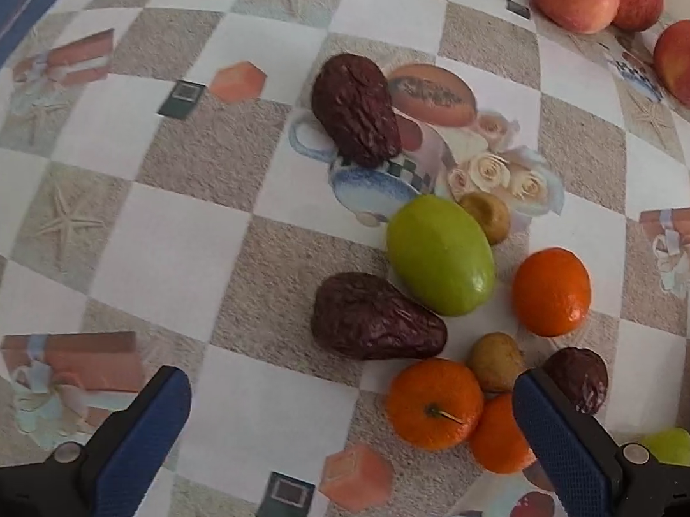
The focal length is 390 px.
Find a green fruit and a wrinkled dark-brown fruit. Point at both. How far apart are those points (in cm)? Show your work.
Green fruit: pixel (439, 253), depth ≈ 14.1 cm
Wrinkled dark-brown fruit: pixel (361, 317), depth ≈ 13.5 cm
Gap in the image plane ≈ 3.6 cm
Depth gap = 14.1 - 13.5 = 0.6 cm
Total distance = √(gap in the image plane² + depth gap²) = √(3.6² + 0.6²) = 3.6 cm
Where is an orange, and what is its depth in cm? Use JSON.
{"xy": [553, 282], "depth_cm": 14.4}
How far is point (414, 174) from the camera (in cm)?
18.6
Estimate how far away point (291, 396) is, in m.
0.153
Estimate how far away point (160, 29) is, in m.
0.198
